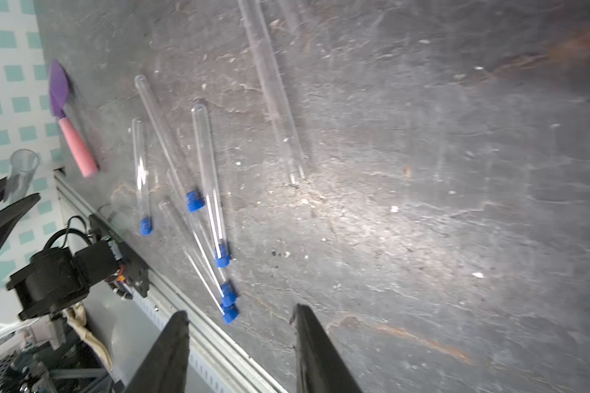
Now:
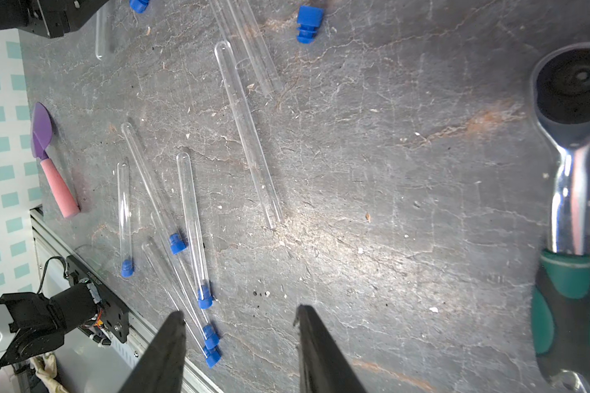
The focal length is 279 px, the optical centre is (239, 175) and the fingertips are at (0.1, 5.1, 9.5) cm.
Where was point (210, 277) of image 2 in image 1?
[228, 236]
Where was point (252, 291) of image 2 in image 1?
[271, 251]
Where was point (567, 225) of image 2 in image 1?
out of view
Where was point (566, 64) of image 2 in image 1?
out of view
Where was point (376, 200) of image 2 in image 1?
[418, 151]
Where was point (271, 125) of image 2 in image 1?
[296, 68]
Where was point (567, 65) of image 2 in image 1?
out of view
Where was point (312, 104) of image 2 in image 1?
[346, 39]
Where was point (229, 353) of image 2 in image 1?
[246, 311]
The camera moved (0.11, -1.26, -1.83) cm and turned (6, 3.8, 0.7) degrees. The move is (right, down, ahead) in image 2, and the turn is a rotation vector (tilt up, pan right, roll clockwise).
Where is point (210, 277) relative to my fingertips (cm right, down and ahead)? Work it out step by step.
Match in image 1: (228, 236)
Lens distortion: small
Without the rotation = (228, 236) rotated by (-6, -3.8, -0.7) degrees = (210, 268)
Parallax in y = 268 − 277 = -9 px, too small to triangulate
Depth by eye ≈ 31.1 cm
Right of the camera ≈ -3.2 cm
Down from the camera ≈ 10.7 cm
From the fingertips = (right, down, depth) − fingertips = (-3.2, 10.7, 31.1) − (0.1, 5.1, 9.5) = (-3.3, 5.6, 21.6) cm
Would the fingertips close on that exact spot? no
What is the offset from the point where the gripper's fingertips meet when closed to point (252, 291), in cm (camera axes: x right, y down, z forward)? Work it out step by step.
Match in image 1: (271, 251)
Lens distortion: small
Without the rotation = (271, 251) rotated by (-6, -3.8, -0.7) degrees = (254, 283)
Parallax in y = 283 − 291 = -8 px, too small to triangulate
Depth by eye ≈ 27.5 cm
Right of the camera ≈ 1.3 cm
Down from the camera ≈ 10.7 cm
From the fingertips = (right, down, depth) − fingertips = (1.3, 10.7, 27.5) − (0.1, 5.1, 9.5) = (1.2, 5.6, 18.0) cm
Would the fingertips close on that exact spot? no
